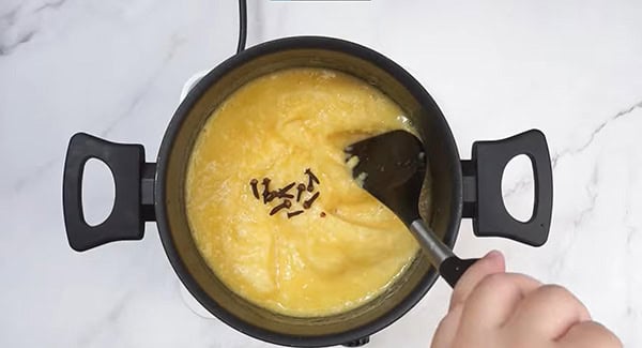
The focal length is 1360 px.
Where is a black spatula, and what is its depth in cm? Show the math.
Position in the image: (402, 191)
Edge pixels: (371, 137), (456, 282)
Size in pixels = √((456 - 371)² + (282 - 137)²) = 168 px
True size ≈ 12.0 cm
Distance from the camera = focal length × true size / size in pixels = 1360 × 12.0 / 168 = 97.1 cm
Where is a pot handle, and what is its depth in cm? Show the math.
Position in the image: (125, 192)
Edge pixels: (106, 242), (108, 141)
Size in pixels = √((108 - 106)² + (242 - 141)²) = 101 px
True size ≈ 7.0 cm
Distance from the camera = focal length × true size / size in pixels = 1360 × 7.0 / 101 = 94.3 cm
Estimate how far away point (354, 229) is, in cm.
99.4
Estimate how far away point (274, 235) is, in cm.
99.5
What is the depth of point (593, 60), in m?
1.095
